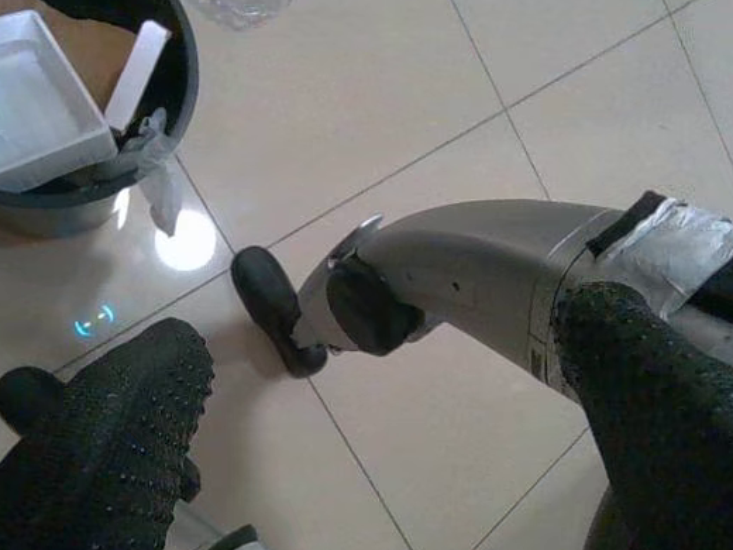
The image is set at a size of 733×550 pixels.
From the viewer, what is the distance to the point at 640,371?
0.079m

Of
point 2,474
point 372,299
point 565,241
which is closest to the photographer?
point 2,474

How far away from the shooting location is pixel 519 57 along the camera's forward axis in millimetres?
890

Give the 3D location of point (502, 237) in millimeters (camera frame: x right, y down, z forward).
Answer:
(64, -17, 275)

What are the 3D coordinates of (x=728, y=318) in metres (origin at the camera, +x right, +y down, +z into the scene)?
(0.125, 0.015, 0.200)

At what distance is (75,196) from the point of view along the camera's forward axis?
447 mm

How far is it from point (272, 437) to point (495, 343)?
0.440m

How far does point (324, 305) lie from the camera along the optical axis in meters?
0.456

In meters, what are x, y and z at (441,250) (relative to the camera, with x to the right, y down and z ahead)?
(0.040, -0.013, 0.308)

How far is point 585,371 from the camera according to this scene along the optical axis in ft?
0.300

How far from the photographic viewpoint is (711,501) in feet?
0.214

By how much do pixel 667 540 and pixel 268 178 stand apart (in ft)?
2.146

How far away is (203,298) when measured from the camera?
25.21 inches

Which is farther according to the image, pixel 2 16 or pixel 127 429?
pixel 2 16

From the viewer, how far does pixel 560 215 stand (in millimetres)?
268

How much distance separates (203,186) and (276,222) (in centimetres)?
9.6

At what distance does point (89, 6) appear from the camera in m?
0.479

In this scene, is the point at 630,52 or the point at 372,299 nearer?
the point at 372,299

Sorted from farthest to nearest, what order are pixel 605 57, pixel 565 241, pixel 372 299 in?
pixel 605 57 → pixel 372 299 → pixel 565 241

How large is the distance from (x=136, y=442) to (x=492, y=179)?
0.835 metres

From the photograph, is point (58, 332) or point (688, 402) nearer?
point (688, 402)

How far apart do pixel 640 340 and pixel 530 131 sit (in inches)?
34.48

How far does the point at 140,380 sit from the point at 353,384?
651 millimetres
